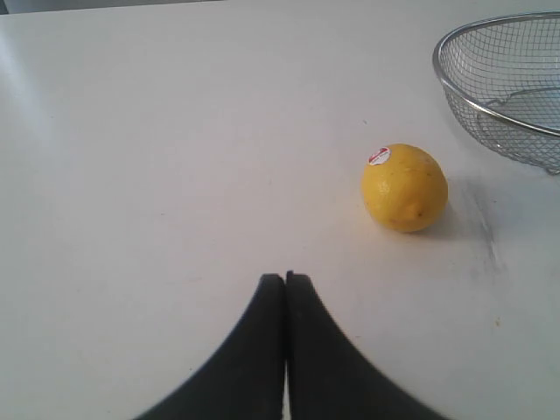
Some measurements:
**How distant is the small red-and-white sticker seen at [380, 157] from the spot at [178, 64]?
(A) 30.8 cm
(B) 55.1 cm**
A

**How distant is the spot at [124, 210] from the spot at [455, 148]?
(A) 27.5 cm
(B) 14.3 cm**
A

**How distant is the spot at [362, 51] from the spot at [479, 294]?
(A) 33.8 cm
(B) 59.8 cm**
A

**How distant is the spot at [432, 92] from the spot at [302, 371]?
(A) 41.9 cm
(B) 82.8 cm
(C) 323.5 cm
(D) 163.6 cm**
A

**How far does the camera sit from the small red-and-white sticker seen at [380, 157]?
(A) 10.4 cm
(B) 17.2 cm
(C) 28.7 cm
(D) 6.2 cm**
C

**Let me know the depth of the spot at [362, 51].
(A) 5.9 cm
(B) 51.1 cm
(C) 12.2 cm
(D) 24.9 cm**
B

**Which object, the spot at [302, 371] or the spot at [432, 92], has more distance to the camera?
(A) the spot at [432, 92]
(B) the spot at [302, 371]**
A

**Need depth of the spot at [455, 148] from the camera.
(A) 37.1 cm
(B) 59.8 cm**
A

